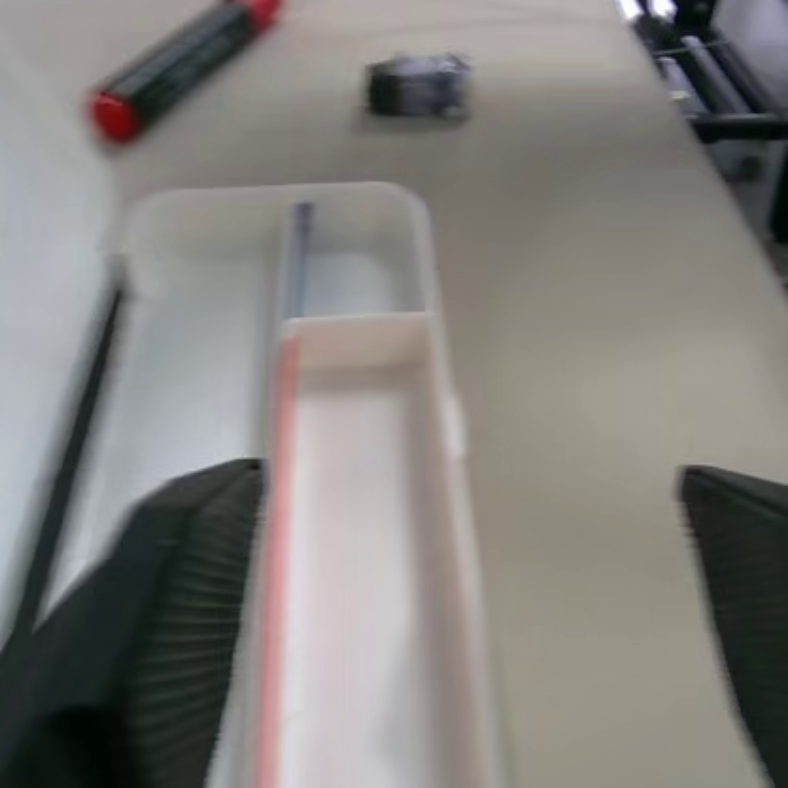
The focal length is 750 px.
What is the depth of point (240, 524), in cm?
9.2
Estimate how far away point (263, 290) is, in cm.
20.0
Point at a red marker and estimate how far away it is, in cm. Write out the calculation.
Pixel: (184, 63)
Edges: (172, 35), (204, 79)
Span in pixels = √((204 - 172)² + (79 - 35)²) = 54 px
True span ≈ 2.0 cm
Depth = focal length · true span / span in pixels = 750 · 2.0 / 54 = 27.8 cm
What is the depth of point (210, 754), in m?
0.08
